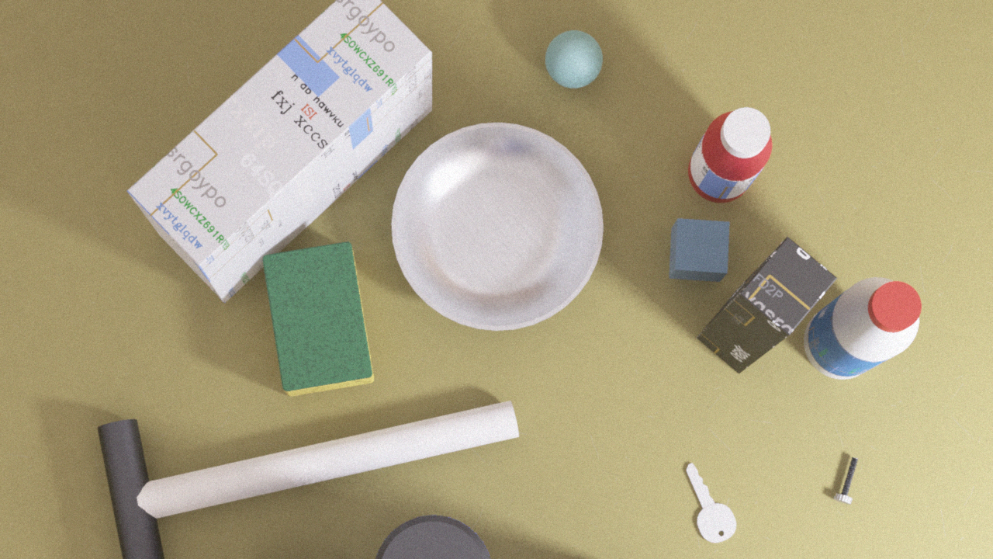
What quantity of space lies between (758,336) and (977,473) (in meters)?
0.230

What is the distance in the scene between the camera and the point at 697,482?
1315 millimetres

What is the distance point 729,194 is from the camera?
1.321m

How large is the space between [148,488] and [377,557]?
0.181m

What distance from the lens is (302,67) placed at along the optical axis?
120.7cm

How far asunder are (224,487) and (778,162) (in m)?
0.442

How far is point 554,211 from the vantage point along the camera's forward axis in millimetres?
1339

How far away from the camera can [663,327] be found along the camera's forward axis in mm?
1334

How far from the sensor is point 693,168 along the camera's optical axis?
1.325 m

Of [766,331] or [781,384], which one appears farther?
[781,384]

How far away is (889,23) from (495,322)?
35.7 cm

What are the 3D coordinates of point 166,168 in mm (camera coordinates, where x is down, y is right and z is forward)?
(-69, -203, 1193)

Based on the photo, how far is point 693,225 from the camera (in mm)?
1311

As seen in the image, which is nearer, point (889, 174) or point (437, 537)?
point (437, 537)

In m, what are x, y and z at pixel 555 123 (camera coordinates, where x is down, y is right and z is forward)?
(-0.109, 0.041, 1.356)

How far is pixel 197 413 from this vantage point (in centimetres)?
131.4

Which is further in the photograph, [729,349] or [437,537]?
[729,349]
